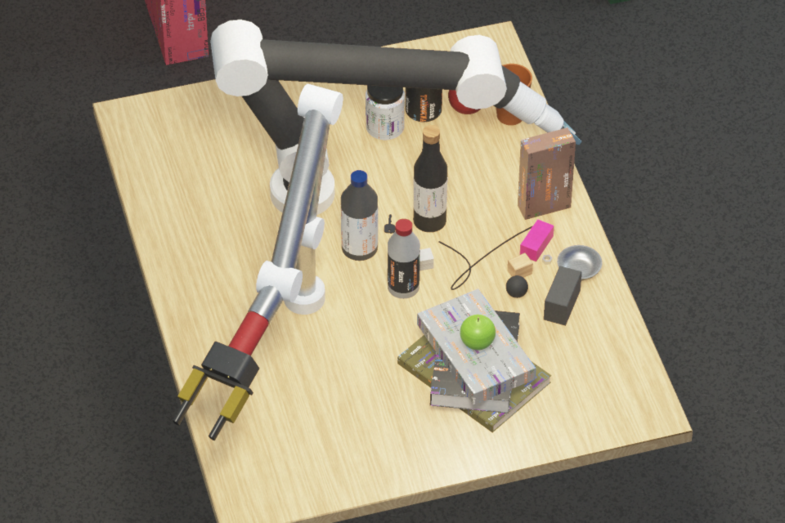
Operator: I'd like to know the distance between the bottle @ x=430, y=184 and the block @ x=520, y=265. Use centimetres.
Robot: 21 cm
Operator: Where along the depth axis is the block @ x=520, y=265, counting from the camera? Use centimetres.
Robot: 520 cm
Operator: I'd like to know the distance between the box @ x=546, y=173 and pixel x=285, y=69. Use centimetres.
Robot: 52 cm
